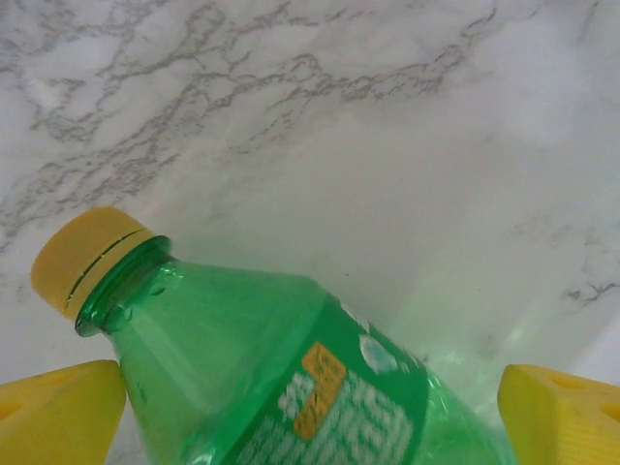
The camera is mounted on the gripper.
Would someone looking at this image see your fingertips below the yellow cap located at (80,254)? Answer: Yes.
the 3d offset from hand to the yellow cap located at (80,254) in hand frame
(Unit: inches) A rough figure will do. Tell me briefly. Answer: Head 2 inches left, 1 inch up and 0 inches forward.
